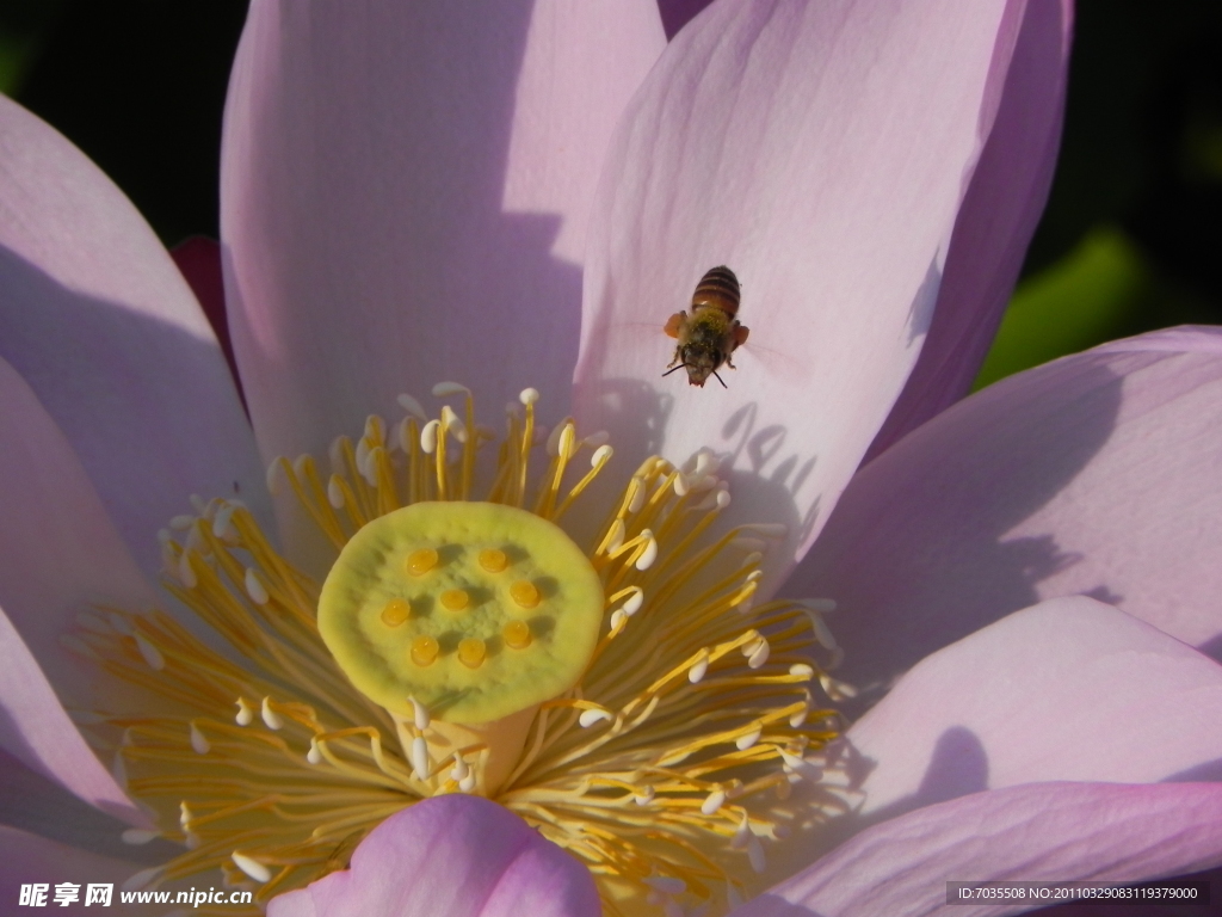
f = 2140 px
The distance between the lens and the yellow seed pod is 20.8 centimetres.
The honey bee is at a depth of 21.2 centimetres.
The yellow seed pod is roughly 2.7 centimetres across.
